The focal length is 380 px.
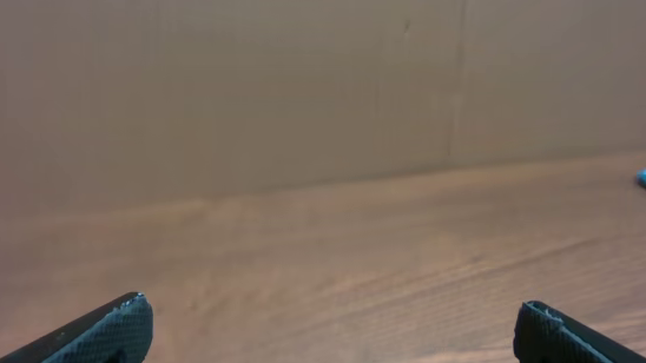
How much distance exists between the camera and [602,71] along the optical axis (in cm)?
69.2

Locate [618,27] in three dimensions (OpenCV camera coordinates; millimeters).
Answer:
(530, -277, 662)

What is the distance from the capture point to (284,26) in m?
0.551

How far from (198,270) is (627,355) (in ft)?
1.461

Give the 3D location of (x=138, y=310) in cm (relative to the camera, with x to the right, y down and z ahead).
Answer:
(-4.4, 3.1, 9.2)

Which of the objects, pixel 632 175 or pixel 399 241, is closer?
pixel 399 241

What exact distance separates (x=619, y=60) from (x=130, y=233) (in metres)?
0.887

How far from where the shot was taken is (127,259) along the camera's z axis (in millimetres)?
478

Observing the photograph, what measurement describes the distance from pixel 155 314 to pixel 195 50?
35.1 cm

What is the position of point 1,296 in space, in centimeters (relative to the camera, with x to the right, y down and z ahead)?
(-34.9, 12.5, 42.5)

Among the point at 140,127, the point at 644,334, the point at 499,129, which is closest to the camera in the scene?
the point at 644,334

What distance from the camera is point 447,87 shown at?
0.644 metres

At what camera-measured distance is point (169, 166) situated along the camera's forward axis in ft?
1.970

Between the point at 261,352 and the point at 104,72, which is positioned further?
the point at 104,72

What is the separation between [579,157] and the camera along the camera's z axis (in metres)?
0.743

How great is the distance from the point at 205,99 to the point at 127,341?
0.524 metres

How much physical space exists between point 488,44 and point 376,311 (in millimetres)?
490

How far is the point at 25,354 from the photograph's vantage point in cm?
6.4

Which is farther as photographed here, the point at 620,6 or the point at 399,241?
the point at 620,6

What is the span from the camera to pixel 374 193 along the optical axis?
0.624m

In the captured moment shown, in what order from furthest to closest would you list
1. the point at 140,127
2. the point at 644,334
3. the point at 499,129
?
the point at 499,129
the point at 140,127
the point at 644,334

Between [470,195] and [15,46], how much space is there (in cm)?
66.8

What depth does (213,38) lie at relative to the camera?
53.9cm
